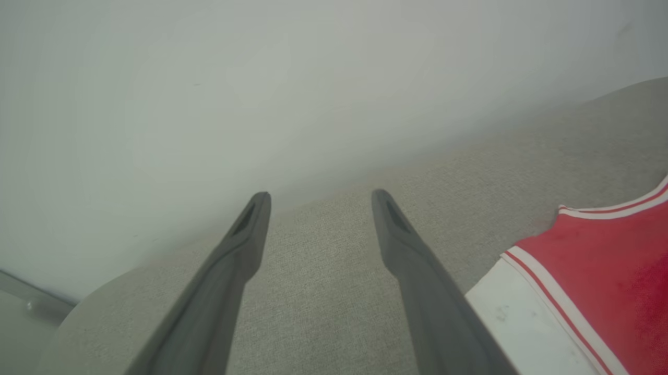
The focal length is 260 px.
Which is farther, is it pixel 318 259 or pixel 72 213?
pixel 72 213

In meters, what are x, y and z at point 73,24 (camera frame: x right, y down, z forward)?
(-0.324, -0.195, 0.294)

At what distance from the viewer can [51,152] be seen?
1.212 ft

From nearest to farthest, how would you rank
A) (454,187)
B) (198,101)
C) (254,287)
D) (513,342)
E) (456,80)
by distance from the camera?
(513,342) < (254,287) < (454,187) < (198,101) < (456,80)

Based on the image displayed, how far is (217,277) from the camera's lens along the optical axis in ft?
0.228

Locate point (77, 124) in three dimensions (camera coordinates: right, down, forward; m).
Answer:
(-0.378, -0.082, 0.358)

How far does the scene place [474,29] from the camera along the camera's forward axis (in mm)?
422

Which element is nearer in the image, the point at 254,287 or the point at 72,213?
the point at 254,287

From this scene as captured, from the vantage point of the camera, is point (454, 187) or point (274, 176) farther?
point (274, 176)

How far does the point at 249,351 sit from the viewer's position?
0.737ft

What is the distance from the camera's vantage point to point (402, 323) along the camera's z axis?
0.214m

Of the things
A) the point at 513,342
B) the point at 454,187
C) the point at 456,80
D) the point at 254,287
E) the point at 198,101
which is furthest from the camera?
the point at 456,80

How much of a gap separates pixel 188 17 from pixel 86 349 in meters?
0.417

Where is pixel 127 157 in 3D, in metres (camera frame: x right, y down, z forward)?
(-0.337, -0.036, 0.404)

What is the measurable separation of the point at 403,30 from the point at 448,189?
26.1cm

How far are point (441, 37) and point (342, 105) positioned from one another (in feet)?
0.646

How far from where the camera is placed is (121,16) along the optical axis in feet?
0.997

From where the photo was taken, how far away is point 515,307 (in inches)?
7.92

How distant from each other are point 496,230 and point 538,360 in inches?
4.58

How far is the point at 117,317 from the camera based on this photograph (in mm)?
291

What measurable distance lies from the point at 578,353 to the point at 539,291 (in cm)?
4.7

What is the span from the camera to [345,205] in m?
0.346

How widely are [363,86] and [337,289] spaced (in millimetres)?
327
